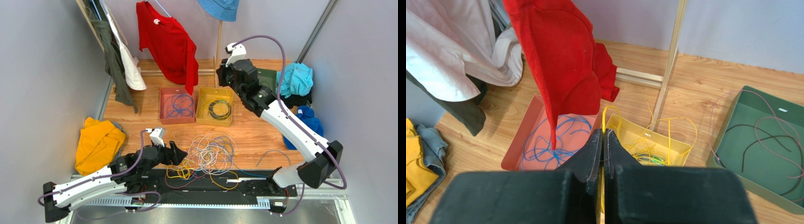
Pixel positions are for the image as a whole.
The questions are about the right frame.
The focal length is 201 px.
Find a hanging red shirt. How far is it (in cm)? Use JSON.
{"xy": [559, 60], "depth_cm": 25.4}
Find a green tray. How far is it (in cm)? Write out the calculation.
Location: (733, 135)
Edges: (752, 193), (792, 103)
Size in the image = √((792 - 752)² + (193 - 103)²) = 98 px
Actual size ≈ 20.7 cm
Distance from the camera = focal length × actual size / size in the image = 201 × 20.7 / 98 = 42.5 cm
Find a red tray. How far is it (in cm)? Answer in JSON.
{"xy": [515, 149], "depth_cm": 49.8}
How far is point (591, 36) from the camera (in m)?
0.311
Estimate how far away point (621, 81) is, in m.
0.576
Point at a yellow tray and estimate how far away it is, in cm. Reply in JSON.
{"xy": [682, 160], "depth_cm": 43.9}
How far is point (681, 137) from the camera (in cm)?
47.9
